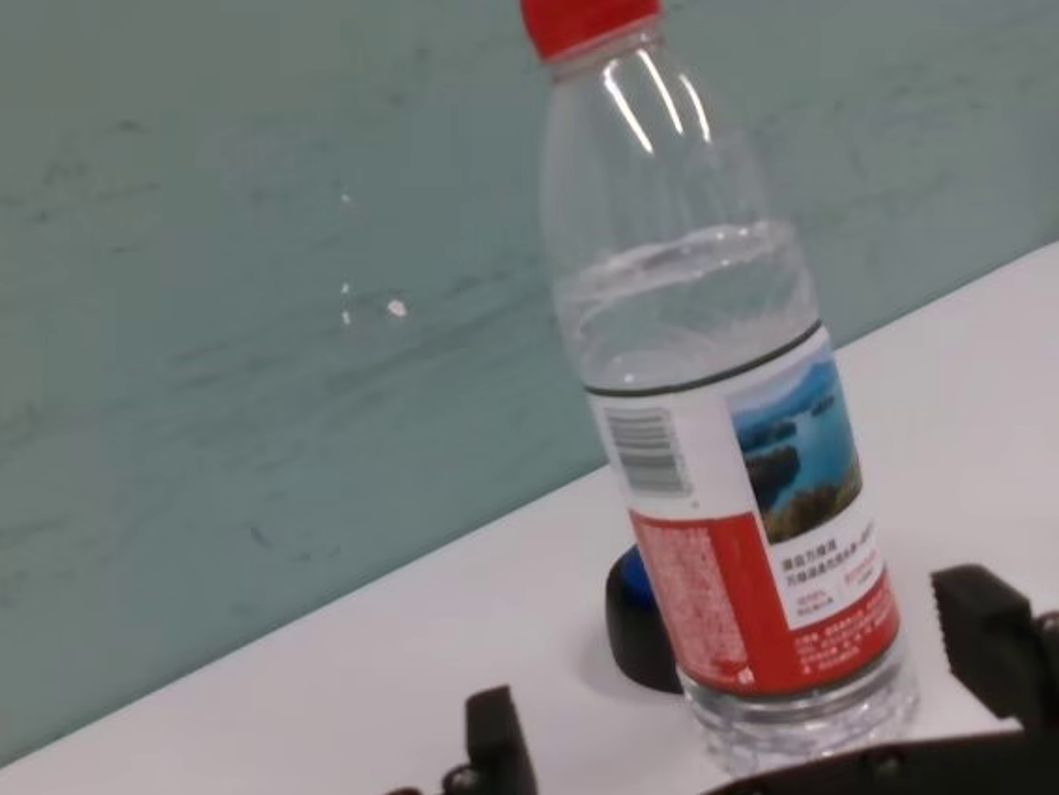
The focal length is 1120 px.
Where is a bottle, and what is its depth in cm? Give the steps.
Location: (681, 287)
Edges: (590, 398), (824, 330)
Size in the image = √((824 − 590)² + (398 − 330)²) = 244 px
Physical size ≈ 6.1 cm
Depth = focal length × physical size / size in the image = 1120 × 6.1 / 244 = 28.0 cm
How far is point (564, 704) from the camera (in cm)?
40.2
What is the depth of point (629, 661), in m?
0.398
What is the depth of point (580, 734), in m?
0.380
